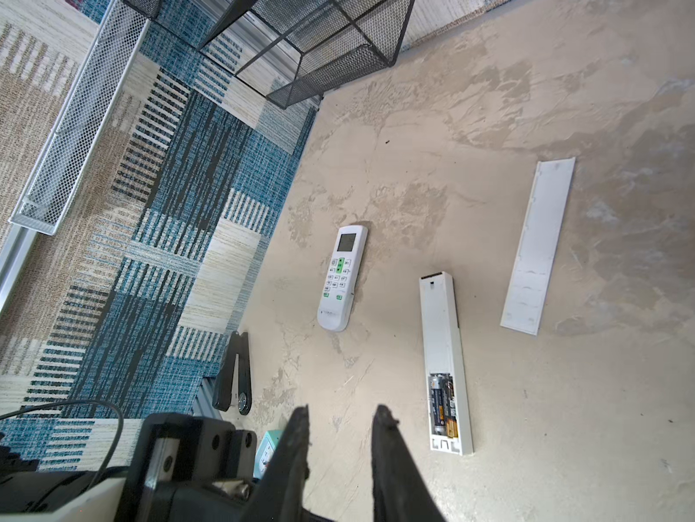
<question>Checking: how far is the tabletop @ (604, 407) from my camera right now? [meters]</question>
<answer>Somewhere near 0.209 m.</answer>
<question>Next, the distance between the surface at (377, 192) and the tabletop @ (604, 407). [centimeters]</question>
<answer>33.6 cm</answer>
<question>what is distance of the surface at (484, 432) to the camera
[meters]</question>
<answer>Roughly 0.255 m.</answer>
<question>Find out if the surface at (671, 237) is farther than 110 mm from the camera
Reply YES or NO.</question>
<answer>YES</answer>
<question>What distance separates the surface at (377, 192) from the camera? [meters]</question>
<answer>Depth: 0.451 m.</answer>
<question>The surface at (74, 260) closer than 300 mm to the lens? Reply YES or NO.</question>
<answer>NO</answer>
